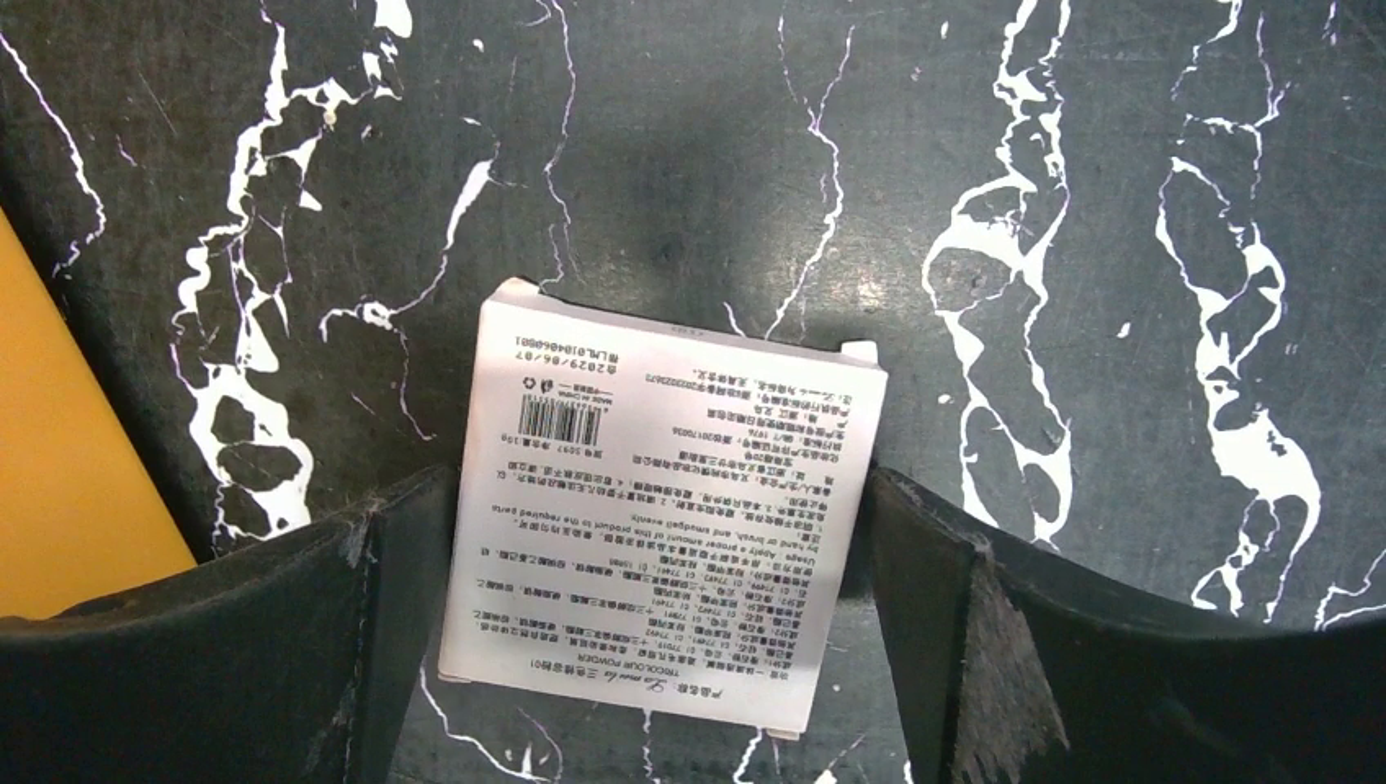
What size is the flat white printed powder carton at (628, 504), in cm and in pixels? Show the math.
True size: about 7.6 cm
Opposite edges: (461, 475), (851, 544)
Size in pixels = sqrt((851 - 461)^2 + (544 - 475)^2) = 396 px
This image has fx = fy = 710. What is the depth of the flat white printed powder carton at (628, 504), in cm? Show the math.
Depth = focal length * true size / size in pixels = 710 * 7.6 / 396 = 13.6 cm
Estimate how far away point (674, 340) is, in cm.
13.0
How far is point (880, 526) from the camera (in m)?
0.135
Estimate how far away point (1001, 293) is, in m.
0.145
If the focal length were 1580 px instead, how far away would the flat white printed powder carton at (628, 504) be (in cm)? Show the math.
Depth = focal length * true size / size in pixels = 1580 * 7.6 / 396 = 30.3 cm
